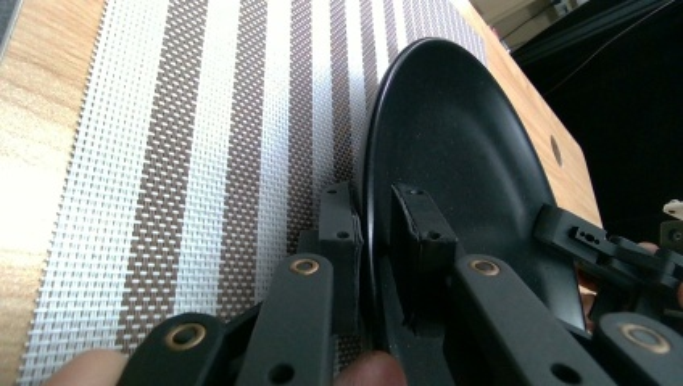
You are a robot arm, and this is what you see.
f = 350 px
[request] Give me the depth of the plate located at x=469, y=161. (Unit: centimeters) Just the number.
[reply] 21.1
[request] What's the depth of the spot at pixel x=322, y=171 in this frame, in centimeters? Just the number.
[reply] 13.9
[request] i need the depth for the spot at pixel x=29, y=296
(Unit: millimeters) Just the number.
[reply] 69
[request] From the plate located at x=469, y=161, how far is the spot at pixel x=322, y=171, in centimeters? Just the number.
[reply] 11.2
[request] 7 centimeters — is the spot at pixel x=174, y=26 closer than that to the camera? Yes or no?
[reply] no
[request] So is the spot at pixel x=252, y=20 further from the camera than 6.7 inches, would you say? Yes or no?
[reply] no
